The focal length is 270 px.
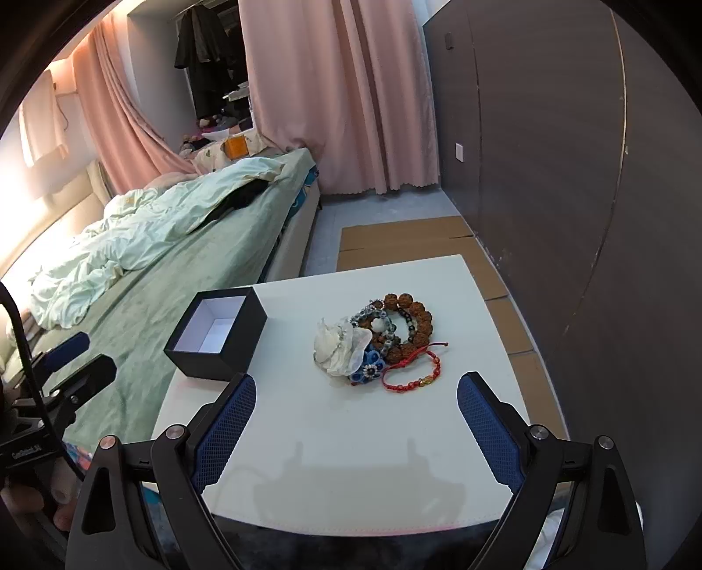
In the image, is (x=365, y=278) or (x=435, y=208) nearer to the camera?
(x=365, y=278)

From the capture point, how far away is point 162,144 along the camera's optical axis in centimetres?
131.0

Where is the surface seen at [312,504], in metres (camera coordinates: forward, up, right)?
(0.185, -0.177, -0.037)

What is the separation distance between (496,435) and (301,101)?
1.673 meters

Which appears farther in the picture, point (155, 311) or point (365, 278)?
point (155, 311)

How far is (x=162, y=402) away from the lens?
0.287m

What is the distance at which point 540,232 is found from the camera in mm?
618

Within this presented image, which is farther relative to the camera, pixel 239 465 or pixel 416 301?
pixel 416 301

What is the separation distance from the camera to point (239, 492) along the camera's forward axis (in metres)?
0.196

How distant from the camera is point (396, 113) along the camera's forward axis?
1.264 meters

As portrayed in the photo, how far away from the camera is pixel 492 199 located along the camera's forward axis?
907 mm

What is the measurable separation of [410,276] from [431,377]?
6.58 inches

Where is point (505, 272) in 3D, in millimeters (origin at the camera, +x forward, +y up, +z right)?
(914, 110, 571)

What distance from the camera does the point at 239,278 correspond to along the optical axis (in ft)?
1.841

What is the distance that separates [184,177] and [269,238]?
1.184 meters

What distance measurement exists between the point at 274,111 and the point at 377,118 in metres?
0.592

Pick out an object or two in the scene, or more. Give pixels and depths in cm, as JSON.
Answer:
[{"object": "white table", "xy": [351, 443], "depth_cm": 22.7}]

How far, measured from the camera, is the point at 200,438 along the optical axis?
6.4cm
